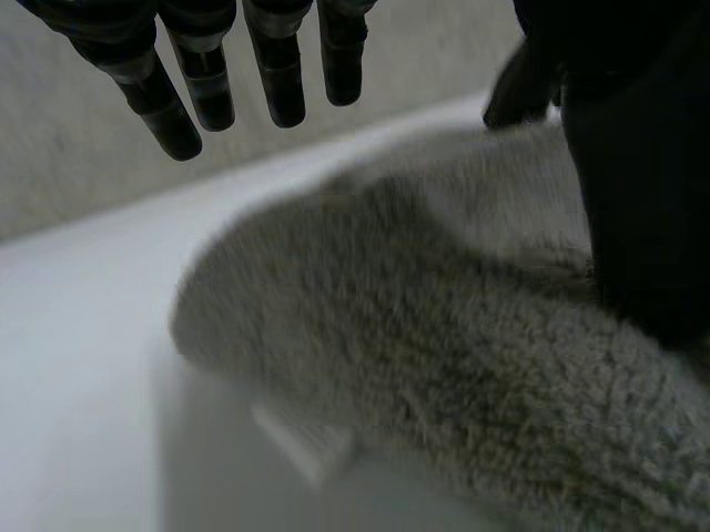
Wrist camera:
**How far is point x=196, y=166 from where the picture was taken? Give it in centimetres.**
Approx. 63.8cm.

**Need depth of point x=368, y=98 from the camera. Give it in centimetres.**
Approx. 72.9cm.

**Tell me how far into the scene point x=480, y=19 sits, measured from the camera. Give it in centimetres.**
Approx. 78.6cm.

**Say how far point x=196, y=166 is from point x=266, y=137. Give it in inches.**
Approx. 4.5in.

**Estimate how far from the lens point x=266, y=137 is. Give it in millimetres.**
Approx. 672mm.

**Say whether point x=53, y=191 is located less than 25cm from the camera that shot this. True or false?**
False.

